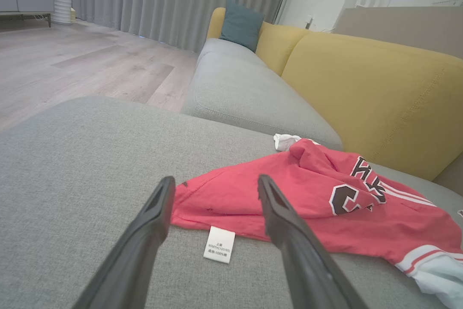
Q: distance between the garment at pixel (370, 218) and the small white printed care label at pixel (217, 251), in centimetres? My estimate is 21.4 cm.
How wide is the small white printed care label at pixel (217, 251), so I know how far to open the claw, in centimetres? The small white printed care label at pixel (217, 251): about 2.5 cm.
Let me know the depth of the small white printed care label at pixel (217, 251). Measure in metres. Roughly 0.200 m from the viewpoint.
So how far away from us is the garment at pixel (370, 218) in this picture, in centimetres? Roughly 27.0 cm from the viewpoint.
